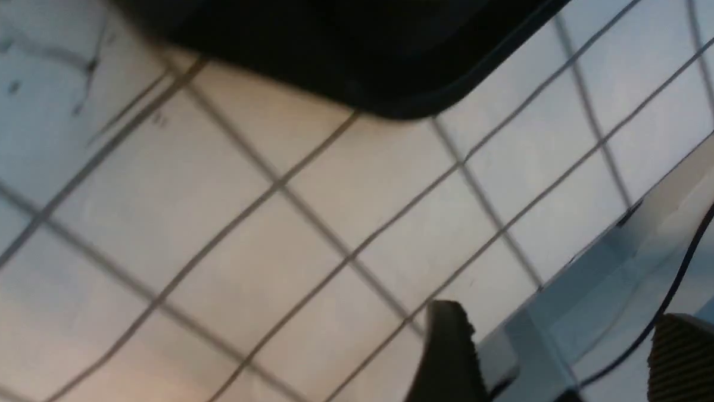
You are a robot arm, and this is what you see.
Operator: So how far away from us is the gridded tabletop located at (280, 255) in this picture?
a: 85mm b: 172mm
Robot: b
Operator: I'd like to know the distance between the spot at pixel (3, 335) and the gridded tabletop located at (280, 255).
a: 79mm b: 124mm c: 32mm d: 50mm
Robot: a
Operator: What's the distance from my viewpoint to the spot at pixel (621, 365)?
a: 219mm b: 423mm
Robot: b
